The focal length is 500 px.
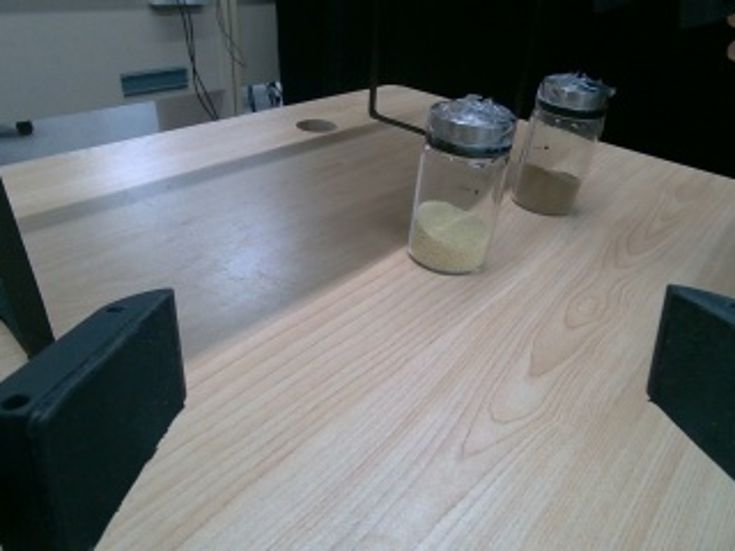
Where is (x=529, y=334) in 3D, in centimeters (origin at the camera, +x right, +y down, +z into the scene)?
(11.2, 4.1, 34.6)

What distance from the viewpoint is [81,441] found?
63mm

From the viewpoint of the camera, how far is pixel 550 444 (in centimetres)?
26.6

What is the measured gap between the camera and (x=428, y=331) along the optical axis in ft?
1.12

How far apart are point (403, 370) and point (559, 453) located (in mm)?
97

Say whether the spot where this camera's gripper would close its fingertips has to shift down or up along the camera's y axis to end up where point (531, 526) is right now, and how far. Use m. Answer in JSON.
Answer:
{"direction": "down", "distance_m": 0.107}

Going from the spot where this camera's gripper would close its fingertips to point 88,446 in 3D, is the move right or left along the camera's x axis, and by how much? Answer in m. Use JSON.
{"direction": "left", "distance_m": 0.045}

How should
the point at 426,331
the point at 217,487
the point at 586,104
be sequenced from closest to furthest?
the point at 217,487
the point at 426,331
the point at 586,104

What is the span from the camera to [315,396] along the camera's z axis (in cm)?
28.4

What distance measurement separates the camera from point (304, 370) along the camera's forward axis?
0.30 m

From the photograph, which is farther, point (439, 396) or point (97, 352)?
point (439, 396)

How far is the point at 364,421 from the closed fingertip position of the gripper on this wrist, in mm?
174

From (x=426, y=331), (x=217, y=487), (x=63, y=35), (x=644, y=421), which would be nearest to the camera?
(x=217, y=487)

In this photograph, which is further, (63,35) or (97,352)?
(63,35)

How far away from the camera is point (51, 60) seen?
55.48 inches

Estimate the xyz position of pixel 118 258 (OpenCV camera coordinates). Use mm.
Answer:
(-196, -14, 390)

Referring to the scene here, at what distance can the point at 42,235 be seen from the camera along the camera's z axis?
41.1cm

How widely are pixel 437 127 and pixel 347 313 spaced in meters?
0.14

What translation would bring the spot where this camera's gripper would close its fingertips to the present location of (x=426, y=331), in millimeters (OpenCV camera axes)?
(31, 31, 226)

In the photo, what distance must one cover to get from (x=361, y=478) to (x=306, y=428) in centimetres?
4.1

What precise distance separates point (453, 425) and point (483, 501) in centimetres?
4.6

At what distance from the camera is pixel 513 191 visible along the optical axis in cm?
55.4

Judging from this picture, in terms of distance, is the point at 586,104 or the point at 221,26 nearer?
the point at 586,104

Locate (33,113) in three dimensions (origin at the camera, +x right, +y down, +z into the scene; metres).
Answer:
(-0.979, -0.474, 1.444)

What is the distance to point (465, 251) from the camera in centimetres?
39.1

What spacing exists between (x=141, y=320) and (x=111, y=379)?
12 millimetres

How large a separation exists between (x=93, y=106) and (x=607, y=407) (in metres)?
1.72
